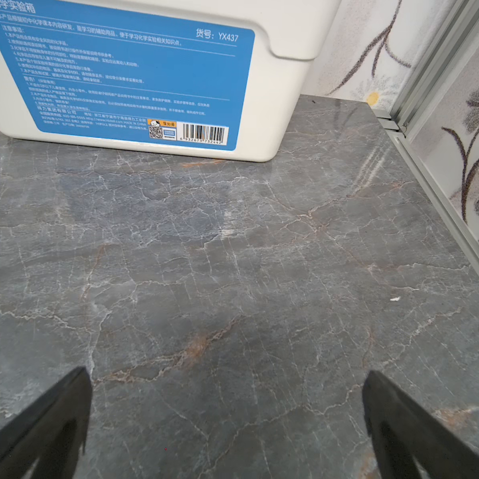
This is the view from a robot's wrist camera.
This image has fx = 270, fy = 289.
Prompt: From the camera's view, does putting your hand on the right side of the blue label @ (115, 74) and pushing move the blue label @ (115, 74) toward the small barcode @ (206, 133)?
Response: No

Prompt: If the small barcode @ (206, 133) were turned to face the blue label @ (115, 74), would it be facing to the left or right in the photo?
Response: Left

